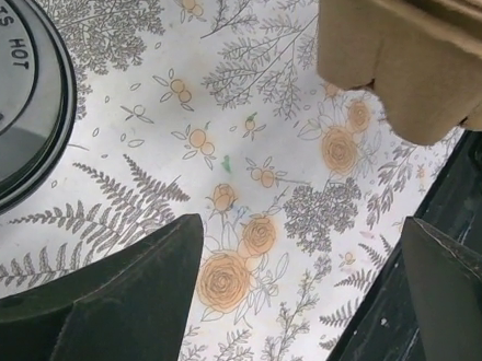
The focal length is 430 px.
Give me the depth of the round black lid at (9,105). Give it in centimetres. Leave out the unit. 12.7
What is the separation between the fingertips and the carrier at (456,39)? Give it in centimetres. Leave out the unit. 7.7
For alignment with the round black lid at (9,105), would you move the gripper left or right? left
